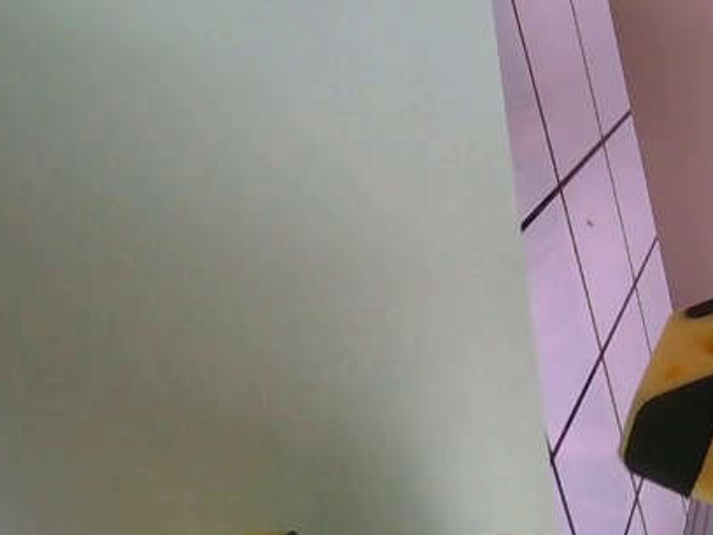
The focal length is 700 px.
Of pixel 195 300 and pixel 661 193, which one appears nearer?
pixel 195 300

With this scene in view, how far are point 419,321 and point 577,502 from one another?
0.28 m

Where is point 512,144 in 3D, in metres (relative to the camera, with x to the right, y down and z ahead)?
(0.073, -0.057, 0.325)

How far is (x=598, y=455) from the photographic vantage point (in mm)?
363

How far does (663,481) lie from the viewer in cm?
13.4

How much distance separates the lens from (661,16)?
55.1 cm

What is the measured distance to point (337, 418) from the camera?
97mm

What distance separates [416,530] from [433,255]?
0.04 m

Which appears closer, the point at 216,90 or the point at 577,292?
the point at 216,90

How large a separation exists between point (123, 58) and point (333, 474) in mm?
62

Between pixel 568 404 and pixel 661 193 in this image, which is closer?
pixel 568 404

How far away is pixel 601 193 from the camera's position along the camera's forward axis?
0.43m

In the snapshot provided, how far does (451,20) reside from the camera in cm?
9.2

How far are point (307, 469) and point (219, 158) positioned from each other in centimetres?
4.4

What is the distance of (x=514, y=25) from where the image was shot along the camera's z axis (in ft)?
1.11

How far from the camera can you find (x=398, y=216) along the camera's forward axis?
95mm

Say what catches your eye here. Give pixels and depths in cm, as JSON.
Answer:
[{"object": "sheet", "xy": [212, 204], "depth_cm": 9.3}]

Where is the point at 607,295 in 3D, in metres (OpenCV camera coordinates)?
(0.150, 0.017, 0.408)
